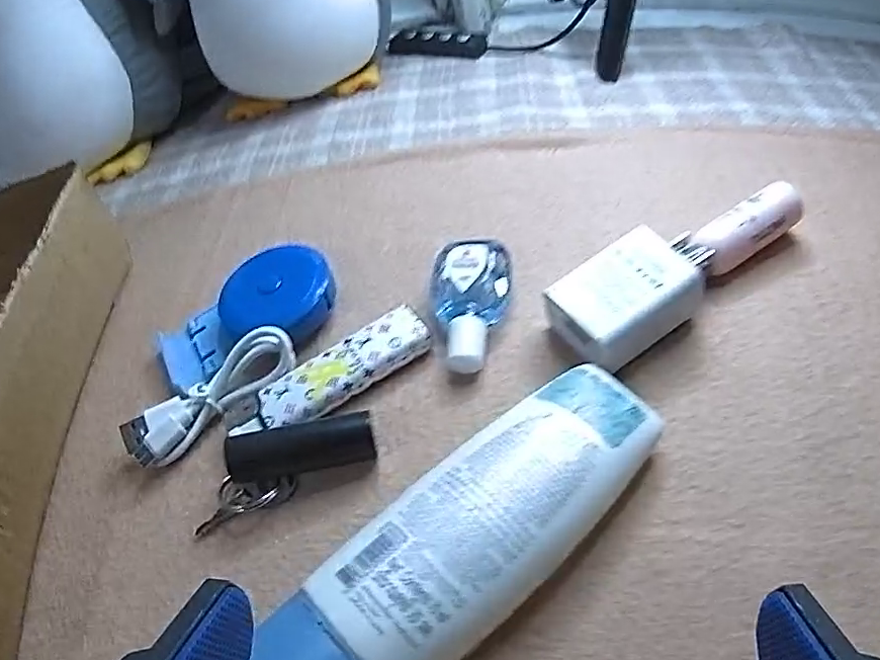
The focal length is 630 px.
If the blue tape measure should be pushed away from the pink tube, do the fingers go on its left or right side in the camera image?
right
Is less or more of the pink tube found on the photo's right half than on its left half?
more
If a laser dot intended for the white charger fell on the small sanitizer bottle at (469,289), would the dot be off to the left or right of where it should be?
left
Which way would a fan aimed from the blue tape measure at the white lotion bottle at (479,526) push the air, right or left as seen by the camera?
right
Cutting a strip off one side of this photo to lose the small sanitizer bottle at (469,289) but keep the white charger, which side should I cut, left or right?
left
